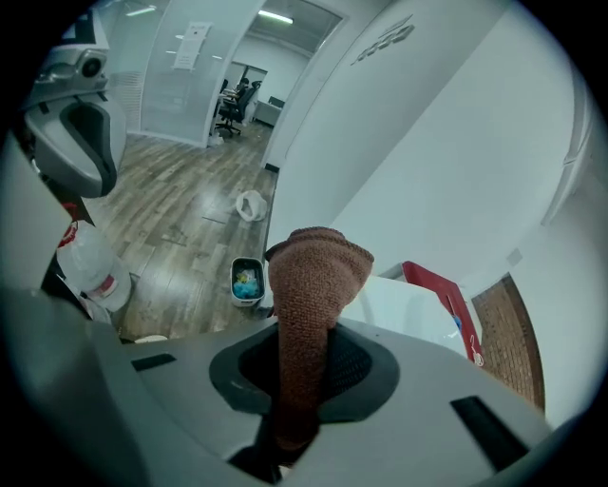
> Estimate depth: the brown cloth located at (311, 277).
8.4 centimeters
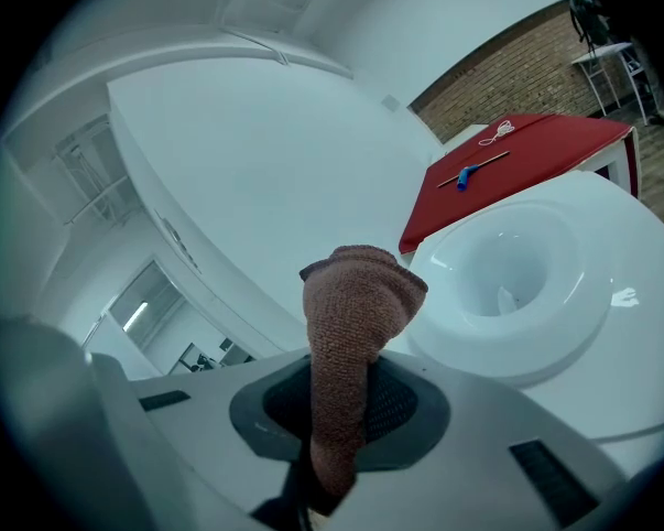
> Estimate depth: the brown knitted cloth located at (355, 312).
7.7 centimeters
